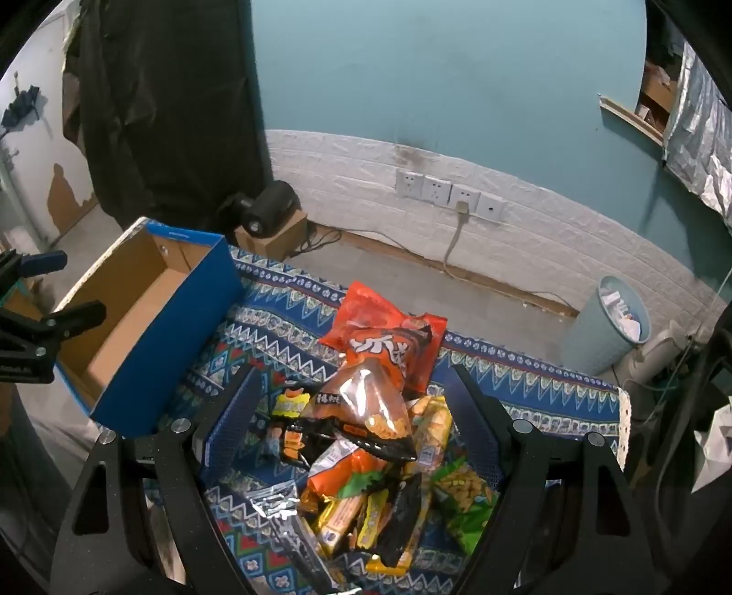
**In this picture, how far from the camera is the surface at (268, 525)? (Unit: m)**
0.223 m

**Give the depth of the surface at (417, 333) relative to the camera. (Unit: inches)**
11.2 in

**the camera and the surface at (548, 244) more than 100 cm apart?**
No

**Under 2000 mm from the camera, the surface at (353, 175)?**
Yes

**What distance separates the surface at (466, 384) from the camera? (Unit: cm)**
9.4 cm

